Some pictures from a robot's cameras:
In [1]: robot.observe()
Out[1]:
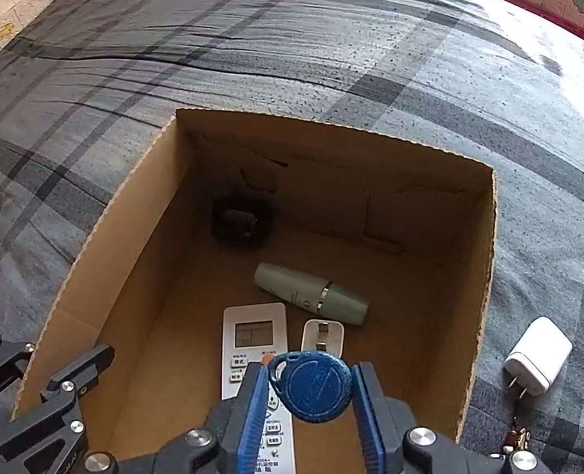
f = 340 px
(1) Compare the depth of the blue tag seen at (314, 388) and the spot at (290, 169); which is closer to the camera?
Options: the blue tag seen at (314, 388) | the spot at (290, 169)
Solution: the blue tag seen at (314, 388)
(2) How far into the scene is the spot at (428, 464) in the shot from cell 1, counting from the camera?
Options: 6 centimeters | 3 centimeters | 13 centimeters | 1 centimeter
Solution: 6 centimeters
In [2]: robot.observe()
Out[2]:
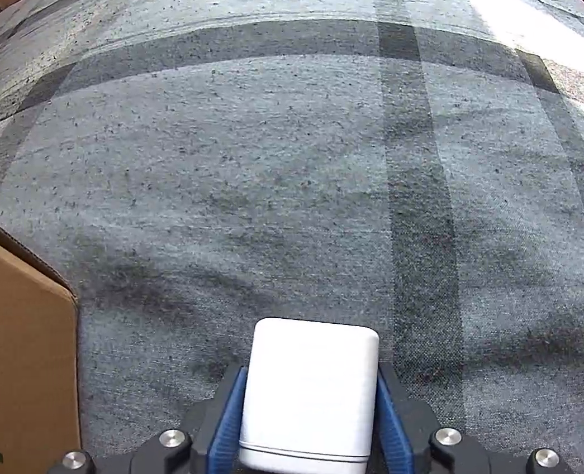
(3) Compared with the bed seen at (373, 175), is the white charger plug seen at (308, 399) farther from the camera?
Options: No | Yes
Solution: No
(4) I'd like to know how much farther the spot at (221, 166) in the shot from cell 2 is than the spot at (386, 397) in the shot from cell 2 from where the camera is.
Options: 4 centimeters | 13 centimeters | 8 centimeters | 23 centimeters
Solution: 8 centimeters
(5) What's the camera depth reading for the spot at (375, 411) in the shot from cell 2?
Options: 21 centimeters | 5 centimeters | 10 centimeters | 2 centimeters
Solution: 10 centimeters
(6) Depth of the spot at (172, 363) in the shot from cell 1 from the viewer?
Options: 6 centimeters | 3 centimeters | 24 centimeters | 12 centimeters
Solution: 24 centimeters
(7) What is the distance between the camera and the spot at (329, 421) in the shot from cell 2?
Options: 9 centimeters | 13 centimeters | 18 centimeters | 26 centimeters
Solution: 9 centimeters
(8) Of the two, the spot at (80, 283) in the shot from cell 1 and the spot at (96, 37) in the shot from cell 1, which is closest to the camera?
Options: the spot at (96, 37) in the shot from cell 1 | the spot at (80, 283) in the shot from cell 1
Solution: the spot at (80, 283) in the shot from cell 1
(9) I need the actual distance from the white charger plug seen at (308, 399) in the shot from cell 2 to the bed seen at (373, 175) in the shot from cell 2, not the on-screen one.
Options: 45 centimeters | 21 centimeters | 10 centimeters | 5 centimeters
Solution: 10 centimeters
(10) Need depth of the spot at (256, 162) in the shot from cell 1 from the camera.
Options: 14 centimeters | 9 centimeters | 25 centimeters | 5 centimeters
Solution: 25 centimeters
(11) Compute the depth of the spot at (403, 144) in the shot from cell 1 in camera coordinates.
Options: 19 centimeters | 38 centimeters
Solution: 19 centimeters
